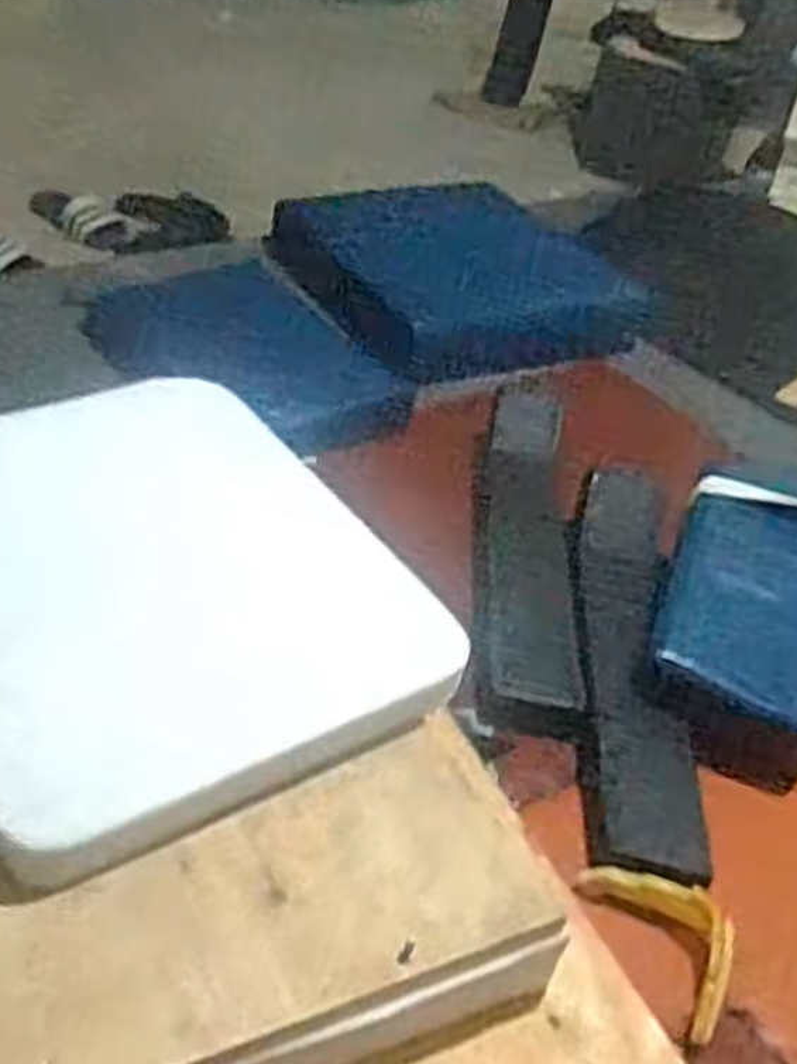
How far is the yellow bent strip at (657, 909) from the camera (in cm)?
99.1
